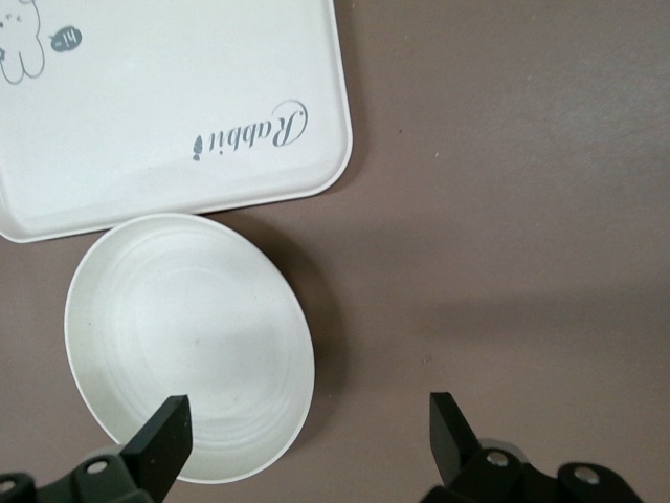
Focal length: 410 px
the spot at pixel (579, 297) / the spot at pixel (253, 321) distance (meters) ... 0.210
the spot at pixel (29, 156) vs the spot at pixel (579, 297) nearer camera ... spot at pixel (579, 297)
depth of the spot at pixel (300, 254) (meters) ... 0.277
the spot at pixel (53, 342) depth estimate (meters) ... 0.346
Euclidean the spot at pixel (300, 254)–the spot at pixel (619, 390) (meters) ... 0.213
